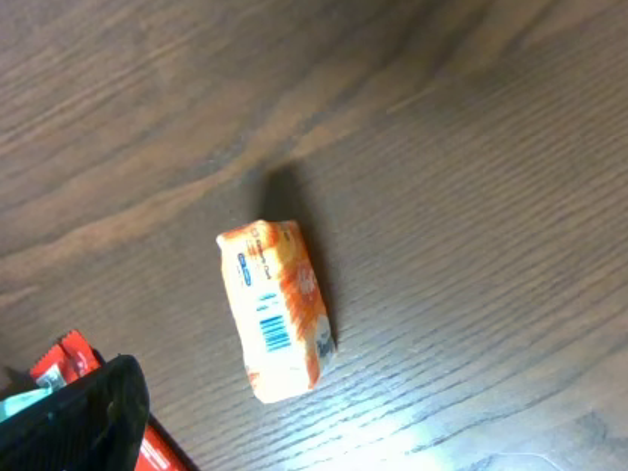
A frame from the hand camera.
Should the camera swing left or right to carry the red packet at <70, 360> away from the centre of the view?
=> right
Which direction, left or right, would a camera pan that heads away from the red packet at <70, 360>?
=> right
